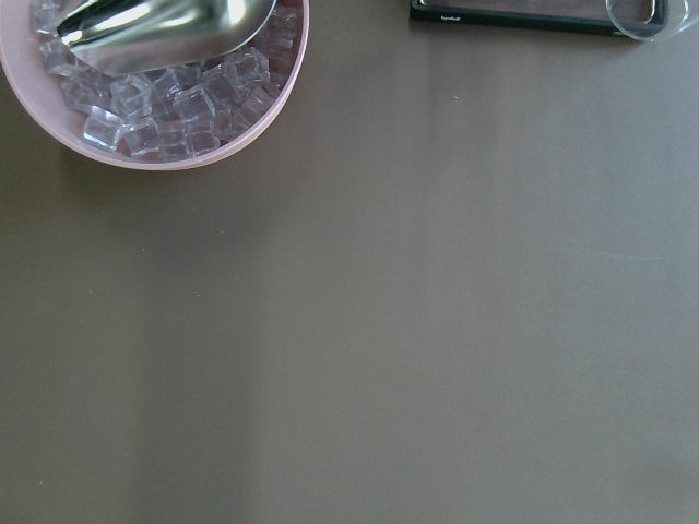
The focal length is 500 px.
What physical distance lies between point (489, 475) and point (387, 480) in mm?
84

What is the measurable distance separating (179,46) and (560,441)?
0.41 metres

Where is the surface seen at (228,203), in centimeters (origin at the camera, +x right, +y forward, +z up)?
(-10.0, 41.4, 4.7)

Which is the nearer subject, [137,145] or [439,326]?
[137,145]

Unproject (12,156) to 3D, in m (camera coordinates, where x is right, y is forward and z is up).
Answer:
(-0.276, 0.410, 0.085)

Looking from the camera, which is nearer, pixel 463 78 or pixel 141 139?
pixel 141 139

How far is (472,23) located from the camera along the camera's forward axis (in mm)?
423

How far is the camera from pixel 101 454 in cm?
40.3

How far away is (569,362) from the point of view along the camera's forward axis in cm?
41.7

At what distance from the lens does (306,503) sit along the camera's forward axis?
0.41 meters

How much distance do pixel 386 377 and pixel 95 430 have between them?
0.777 ft

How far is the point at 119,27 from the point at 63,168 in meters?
0.14

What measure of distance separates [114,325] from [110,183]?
115 millimetres

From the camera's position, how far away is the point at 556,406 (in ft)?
1.36

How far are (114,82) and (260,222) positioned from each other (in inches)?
5.68

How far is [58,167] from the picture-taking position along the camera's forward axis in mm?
411

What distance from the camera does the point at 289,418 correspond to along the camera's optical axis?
1.341 ft

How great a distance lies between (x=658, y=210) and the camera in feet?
1.39

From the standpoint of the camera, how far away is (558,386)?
0.42 meters

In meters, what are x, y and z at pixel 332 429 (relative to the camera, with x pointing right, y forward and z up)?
(-0.015, 0.409, -0.137)

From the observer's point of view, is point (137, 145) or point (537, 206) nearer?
point (137, 145)
